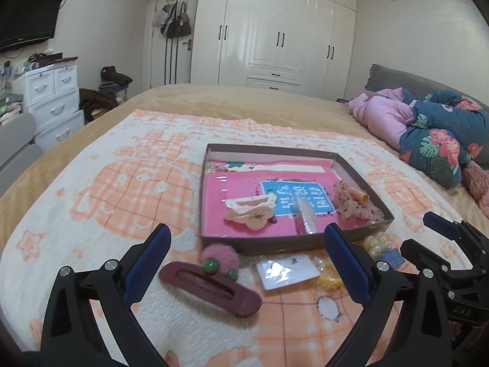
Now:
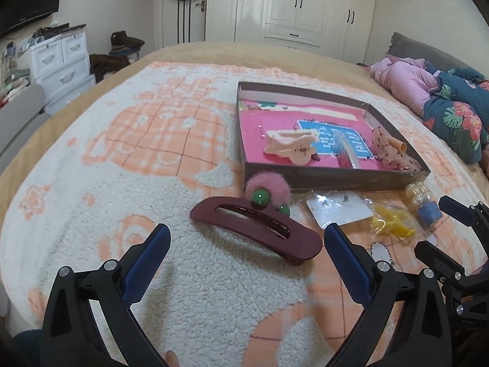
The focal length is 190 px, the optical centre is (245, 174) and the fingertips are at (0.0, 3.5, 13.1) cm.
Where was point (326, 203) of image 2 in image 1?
[273, 267]
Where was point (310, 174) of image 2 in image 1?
[261, 241]
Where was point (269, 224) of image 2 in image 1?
[219, 286]
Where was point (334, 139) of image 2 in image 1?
[294, 199]
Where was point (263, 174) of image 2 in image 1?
[214, 246]
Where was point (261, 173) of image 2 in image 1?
[213, 245]
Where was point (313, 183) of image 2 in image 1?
[264, 248]
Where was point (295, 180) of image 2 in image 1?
[248, 246]
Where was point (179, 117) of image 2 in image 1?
[153, 180]
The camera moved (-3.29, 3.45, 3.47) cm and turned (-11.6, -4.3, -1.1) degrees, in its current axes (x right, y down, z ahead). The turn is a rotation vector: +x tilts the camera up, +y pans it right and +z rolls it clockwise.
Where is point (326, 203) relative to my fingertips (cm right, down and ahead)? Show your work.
In image 1: (273, 267)
Lens distortion: too large to triangulate
Depth by eye ~ 17.1 cm
Right of the camera ~ 7.8 cm
Down from the camera ~ 2.9 cm
Offset = (right, down, depth) - fingertips = (7.8, 2.9, 17.1) - (0.0, 3.5, 13.1) = (7.8, -0.6, 4.0) cm
Between the fingers? no
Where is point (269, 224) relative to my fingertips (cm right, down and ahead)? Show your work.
In image 1: (219, 286)
Lens distortion: too large to triangulate
Depth by eye ~ 14.0 cm
Right of the camera = (x - centre x) * depth / focal length = (269 - 245) * 14.0 / 190 = 1.8 cm
Down from the camera = (y - centre y) * depth / focal length = (224 - 174) * 14.0 / 190 = 3.7 cm
Offset = (right, down, depth) - fingertips = (1.8, 3.7, 14.0) - (0.0, 3.5, 13.1) = (1.8, 0.2, 0.9) cm
Between the fingers? maybe
